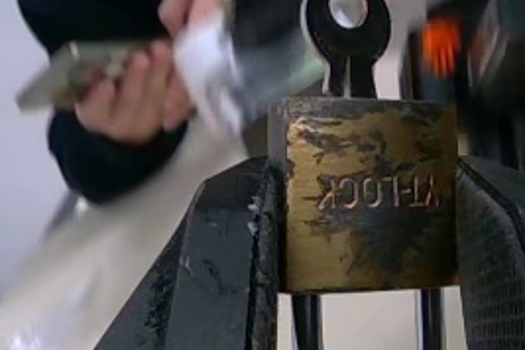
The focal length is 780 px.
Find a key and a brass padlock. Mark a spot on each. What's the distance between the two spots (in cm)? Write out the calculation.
Key: pixel (349, 20), depth ≈ 13.7 cm
Brass padlock: pixel (368, 195), depth ≈ 9.9 cm
Gap in the image plane ≈ 2.7 cm
Depth gap = 13.7 - 9.9 = 3.8 cm
Straight-line distance = √(gap in the image plane² + depth gap²) = √(2.7² + 3.8²) = 4.7 cm
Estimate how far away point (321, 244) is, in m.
0.10
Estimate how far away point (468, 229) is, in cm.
9.4
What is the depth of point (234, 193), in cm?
8.8
